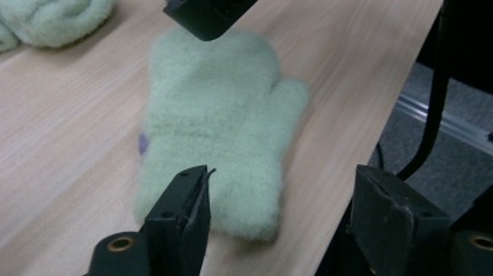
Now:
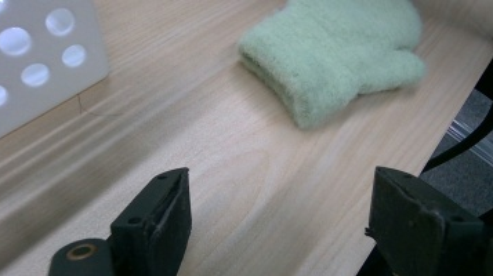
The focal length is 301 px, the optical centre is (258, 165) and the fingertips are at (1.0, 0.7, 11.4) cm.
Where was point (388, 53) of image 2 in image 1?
[269, 102]
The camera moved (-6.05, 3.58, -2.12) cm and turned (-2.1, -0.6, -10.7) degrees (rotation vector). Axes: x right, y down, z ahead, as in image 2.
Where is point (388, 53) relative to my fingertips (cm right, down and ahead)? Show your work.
Same point in image 1: (269, 102)
Lens distortion: small
With the camera's turn undone = (269, 102) rotated by (2.1, 0.6, 10.7) degrees = (285, 94)
Shift in x = 285 - 388 = -103 px
Pixels from centre = 285 - 258 = 27 px
Depth = (focal length * move right - pixels from centre * move ahead) / shift = (301 * (-6.05) - 27 * (-2.12)) / (-103) = (-1821.05 - (-57.24)) / (-103) = -1763.81 / (-103) = 17.1 cm
Right of the camera ≈ 7.5 cm
Down from the camera ≈ -6.5 cm
Offset = (right, down, depth) - fingertips = (7.5, -6.5, 17.1) - (1.0, 0.7, 11.4) = (6.5, -7.2, 5.7) cm
Between the fingers? no
